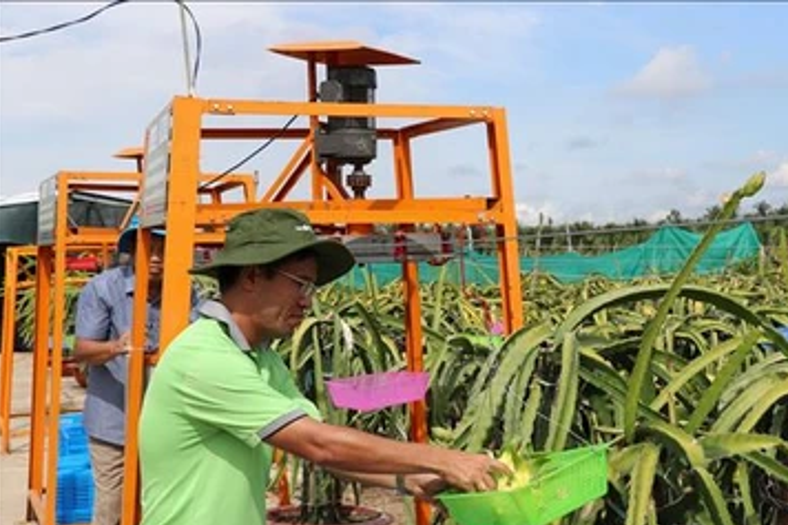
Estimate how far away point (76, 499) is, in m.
6.73
